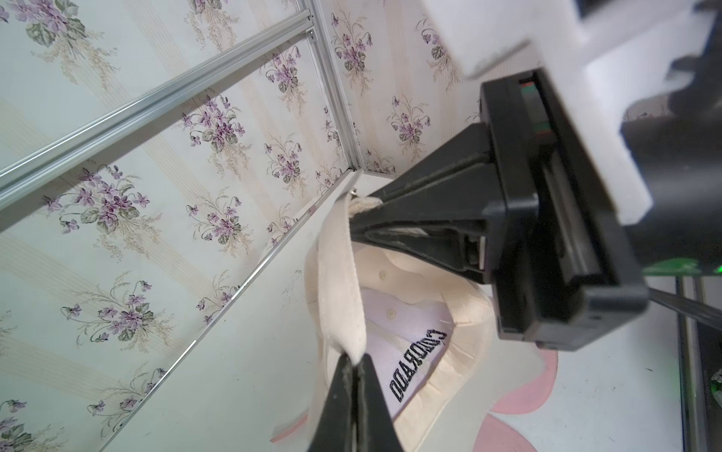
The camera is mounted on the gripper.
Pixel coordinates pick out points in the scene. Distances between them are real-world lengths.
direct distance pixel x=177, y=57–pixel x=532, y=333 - 61.1 centimetres
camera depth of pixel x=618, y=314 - 6.9 centimetres
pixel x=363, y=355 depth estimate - 9.0 centimetres
